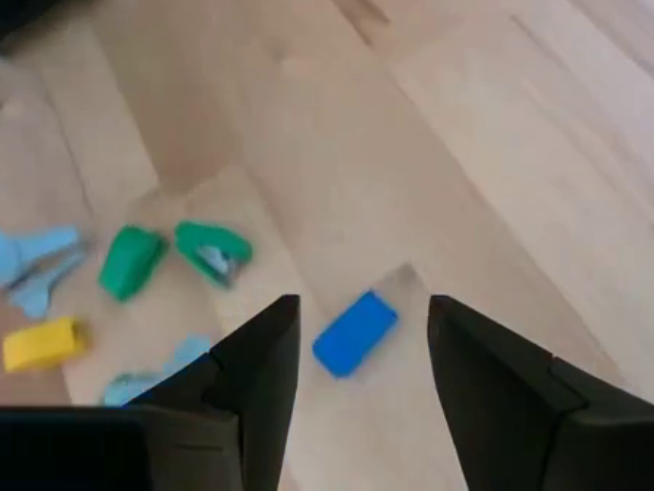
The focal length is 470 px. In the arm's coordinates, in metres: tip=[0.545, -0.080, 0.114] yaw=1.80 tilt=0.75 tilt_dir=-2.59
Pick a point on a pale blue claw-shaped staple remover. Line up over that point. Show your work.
Pale blue claw-shaped staple remover: at (13, 252)
Where the gripper would land: (414, 360)
Error right in the picture ≈ -0.192 m
Error up in the picture ≈ 0.055 m
Picture right, in the arm's axes = (cos(yaw), sin(yaw)) = (cos(1.80), sin(1.80)) = (-0.227, 0.974)
Picture up, in the arm's axes = (-sin(yaw), cos(yaw)) = (-0.974, -0.227)
Move = error right × picture right + error up × picture up = -0.192 × (-0.227, 0.974) + 0.055 × (-0.974, -0.227) = (-0.010, -0.199) m
Target = tip + move = (0.545, -0.080) + (-0.010, -0.199) = (0.535, -0.279) m
Distance to move = √((-0.010)² + (-0.199)²) = 0.199 m
Lined up to begin with (within 0.02 m)? 0.199 ≥ 0.02, so no
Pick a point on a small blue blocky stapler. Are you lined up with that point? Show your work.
Small blue blocky stapler: at (356, 332)
Where the gripper would land: (414, 360)
Error right in the picture ≈ -0.021 m
Error up in the picture ≈ 0.010 m
Picture right, in the arm's axes = (cos(yaw), sin(yaw)) = (cos(1.80), sin(1.80)) = (-0.227, 0.974)
Picture up, in the arm's axes = (-sin(yaw), cos(yaw)) = (-0.974, -0.227)
Move = error right × picture right + error up × picture up = -0.021 × (-0.227, 0.974) + 0.010 × (-0.974, -0.227) = (-0.005, -0.023) m
Target = tip + move = (0.545, -0.080) + (-0.005, -0.023) = (0.540, -0.103) m
Distance to move = √((-0.005)² + (-0.023)²) = 0.024 m
Lined up (within 0.02 m)? 0.024 ≥ 0.02, so no
